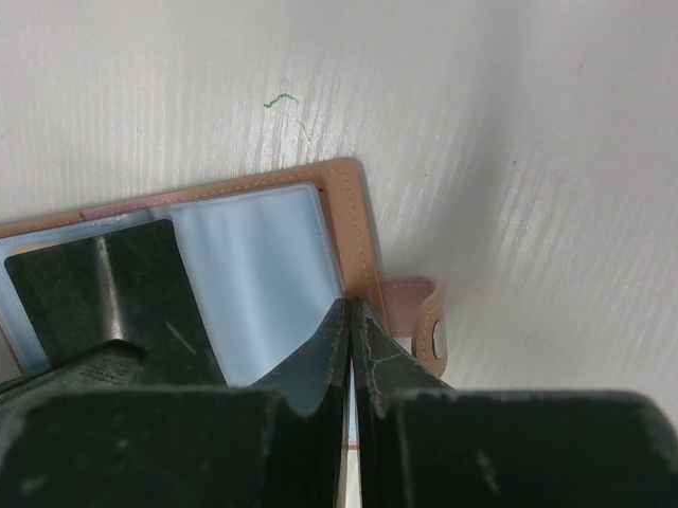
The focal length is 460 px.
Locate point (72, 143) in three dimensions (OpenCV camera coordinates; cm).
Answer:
(-9.2, -3.8, 16.1)

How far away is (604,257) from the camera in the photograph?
0.132m

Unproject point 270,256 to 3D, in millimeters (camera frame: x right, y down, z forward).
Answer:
(-22, 1, 148)

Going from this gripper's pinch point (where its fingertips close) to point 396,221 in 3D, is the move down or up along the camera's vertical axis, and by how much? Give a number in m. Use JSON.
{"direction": "up", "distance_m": 0.027}

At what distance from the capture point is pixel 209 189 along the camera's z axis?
0.152 m

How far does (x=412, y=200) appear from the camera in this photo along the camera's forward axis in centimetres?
14.0

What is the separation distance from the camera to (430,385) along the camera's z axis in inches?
3.11

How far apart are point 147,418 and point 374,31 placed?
0.122 metres

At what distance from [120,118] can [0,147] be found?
52mm

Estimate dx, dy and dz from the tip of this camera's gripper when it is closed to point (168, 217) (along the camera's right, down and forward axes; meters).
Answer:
(-0.060, -0.029, 0.004)

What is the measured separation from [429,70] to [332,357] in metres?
0.084

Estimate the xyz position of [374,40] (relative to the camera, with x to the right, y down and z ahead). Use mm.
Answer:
(10, -60, 128)

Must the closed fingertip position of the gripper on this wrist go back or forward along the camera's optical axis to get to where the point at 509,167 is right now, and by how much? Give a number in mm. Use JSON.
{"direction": "back", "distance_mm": 19}

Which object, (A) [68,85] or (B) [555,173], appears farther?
(A) [68,85]

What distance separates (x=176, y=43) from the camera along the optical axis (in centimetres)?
14.2

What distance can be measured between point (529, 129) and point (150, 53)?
0.117m

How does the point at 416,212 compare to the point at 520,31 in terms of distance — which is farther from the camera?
the point at 416,212

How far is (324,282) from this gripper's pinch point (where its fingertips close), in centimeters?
1.2

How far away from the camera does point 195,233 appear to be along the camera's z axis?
15.1 cm

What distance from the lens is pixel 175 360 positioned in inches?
6.50

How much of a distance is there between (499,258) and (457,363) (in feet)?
0.130

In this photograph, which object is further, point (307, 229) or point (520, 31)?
point (307, 229)

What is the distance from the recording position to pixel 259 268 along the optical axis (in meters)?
0.150

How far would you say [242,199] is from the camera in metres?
0.145
